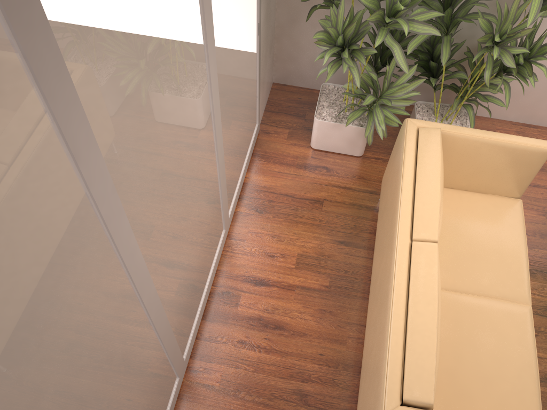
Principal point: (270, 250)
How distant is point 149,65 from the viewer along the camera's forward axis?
1.44 metres

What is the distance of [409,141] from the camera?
270 centimetres

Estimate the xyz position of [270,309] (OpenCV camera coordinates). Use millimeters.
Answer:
(3, 377, 3001)

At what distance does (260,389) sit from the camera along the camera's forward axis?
8.98 ft

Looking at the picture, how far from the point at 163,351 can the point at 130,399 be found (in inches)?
14.6

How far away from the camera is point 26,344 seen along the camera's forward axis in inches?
42.0

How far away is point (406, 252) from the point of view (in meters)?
2.31

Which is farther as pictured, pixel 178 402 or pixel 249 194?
pixel 249 194

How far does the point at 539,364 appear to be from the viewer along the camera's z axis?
286 cm

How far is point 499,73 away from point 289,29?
159 cm

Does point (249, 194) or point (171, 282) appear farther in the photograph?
point (249, 194)

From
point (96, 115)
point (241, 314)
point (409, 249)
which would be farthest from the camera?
point (241, 314)

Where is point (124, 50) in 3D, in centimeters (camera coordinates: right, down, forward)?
(-39, -54, 126)

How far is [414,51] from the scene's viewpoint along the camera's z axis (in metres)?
3.20

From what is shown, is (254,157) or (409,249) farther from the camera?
(254,157)

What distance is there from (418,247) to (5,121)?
189 centimetres

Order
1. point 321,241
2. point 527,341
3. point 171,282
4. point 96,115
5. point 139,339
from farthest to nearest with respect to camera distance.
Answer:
point 321,241
point 527,341
point 171,282
point 139,339
point 96,115

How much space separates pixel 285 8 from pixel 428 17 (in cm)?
130

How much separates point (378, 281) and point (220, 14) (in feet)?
5.11

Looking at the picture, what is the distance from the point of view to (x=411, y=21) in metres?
2.57

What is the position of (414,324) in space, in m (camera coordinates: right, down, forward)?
(0.64, 0.33, 2.09)

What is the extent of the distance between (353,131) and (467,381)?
1937 millimetres

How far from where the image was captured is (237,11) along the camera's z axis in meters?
2.39
